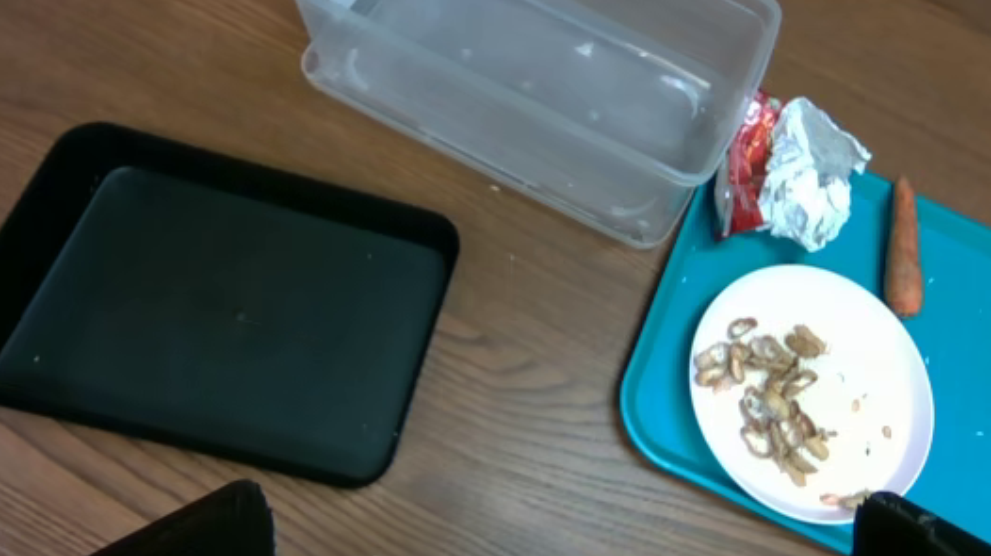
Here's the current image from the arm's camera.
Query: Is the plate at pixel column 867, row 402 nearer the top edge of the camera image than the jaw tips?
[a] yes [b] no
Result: [a]
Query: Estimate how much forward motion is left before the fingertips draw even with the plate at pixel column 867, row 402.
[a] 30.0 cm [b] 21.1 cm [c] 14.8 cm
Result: [a]
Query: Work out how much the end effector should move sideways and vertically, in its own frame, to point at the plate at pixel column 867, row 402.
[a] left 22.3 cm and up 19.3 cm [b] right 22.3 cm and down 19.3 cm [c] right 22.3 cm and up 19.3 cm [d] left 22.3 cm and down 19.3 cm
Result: [b]
